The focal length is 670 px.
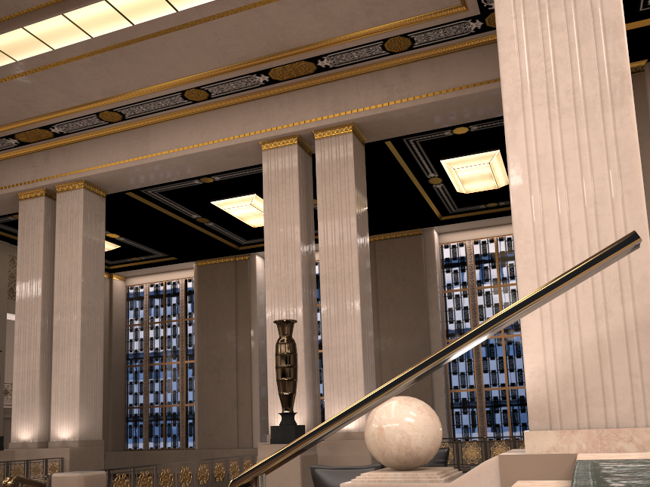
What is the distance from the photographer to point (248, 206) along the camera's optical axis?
51.1 feet

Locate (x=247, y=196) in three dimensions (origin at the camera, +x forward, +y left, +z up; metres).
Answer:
(15.33, 1.75, 1.06)

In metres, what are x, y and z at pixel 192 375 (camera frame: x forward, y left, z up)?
(20.16, 4.09, -4.06)

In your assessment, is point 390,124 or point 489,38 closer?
point 489,38

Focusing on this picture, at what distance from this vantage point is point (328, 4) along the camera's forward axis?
1030cm

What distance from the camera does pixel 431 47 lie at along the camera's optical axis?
1136cm

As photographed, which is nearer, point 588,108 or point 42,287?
point 588,108

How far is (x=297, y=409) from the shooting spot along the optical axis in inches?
429

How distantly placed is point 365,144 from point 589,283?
9244mm

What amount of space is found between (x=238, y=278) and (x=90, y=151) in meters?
7.03

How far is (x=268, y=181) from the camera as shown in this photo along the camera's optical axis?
40.0ft

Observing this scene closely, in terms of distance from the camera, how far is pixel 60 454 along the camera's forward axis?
12.1 metres

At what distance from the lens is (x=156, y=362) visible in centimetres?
2072

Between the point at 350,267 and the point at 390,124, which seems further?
the point at 390,124

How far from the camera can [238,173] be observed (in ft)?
46.6

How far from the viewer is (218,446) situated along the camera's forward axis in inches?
730

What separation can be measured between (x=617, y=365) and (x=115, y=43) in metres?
9.68

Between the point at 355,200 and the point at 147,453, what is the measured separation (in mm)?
11762

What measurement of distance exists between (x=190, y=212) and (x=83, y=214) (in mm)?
3247

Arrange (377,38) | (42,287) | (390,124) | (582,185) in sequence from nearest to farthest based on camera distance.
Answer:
1. (582,185)
2. (377,38)
3. (390,124)
4. (42,287)

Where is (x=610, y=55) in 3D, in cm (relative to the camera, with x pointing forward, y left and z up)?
(398, -162, 106)

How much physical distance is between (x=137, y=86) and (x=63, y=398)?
20.0 feet

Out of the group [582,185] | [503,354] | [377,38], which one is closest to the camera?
[582,185]
